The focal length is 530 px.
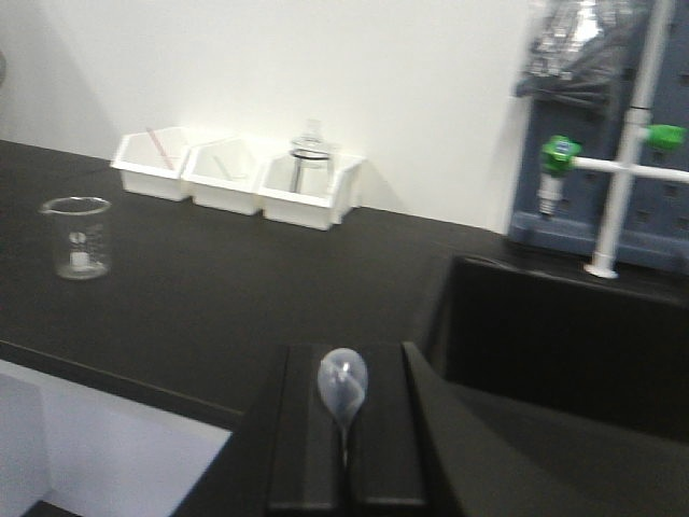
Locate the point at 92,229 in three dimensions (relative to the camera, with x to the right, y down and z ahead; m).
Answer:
(-0.329, -0.016, 0.694)

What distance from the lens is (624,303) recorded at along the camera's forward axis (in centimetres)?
85.4

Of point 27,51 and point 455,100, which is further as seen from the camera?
point 27,51

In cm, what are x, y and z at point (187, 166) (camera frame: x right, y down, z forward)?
(-31.3, -15.2, 106.2)

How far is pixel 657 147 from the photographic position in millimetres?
849

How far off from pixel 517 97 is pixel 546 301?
36.9cm

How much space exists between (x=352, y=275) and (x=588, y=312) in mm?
394

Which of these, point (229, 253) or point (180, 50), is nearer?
point (229, 253)

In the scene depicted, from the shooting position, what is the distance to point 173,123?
50.38 inches

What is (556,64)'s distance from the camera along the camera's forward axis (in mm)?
934

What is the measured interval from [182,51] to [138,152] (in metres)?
0.268

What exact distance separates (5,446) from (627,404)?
1232 mm

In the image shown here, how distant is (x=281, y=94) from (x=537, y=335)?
728 mm

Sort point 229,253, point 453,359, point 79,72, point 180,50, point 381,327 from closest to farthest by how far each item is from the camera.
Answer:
1. point 381,327
2. point 229,253
3. point 453,359
4. point 180,50
5. point 79,72

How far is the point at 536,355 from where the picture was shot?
91.3cm

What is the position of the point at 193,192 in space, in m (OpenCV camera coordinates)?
(-0.318, -0.106, 1.118)

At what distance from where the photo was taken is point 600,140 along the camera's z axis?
3.214 feet

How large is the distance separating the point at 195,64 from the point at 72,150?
1.443ft

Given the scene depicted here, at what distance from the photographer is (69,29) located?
1.286 m

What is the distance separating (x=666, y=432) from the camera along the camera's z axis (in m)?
0.867

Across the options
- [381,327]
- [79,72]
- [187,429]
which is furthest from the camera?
[79,72]

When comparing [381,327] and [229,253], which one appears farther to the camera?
[229,253]

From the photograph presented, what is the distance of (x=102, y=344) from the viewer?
23.00 inches
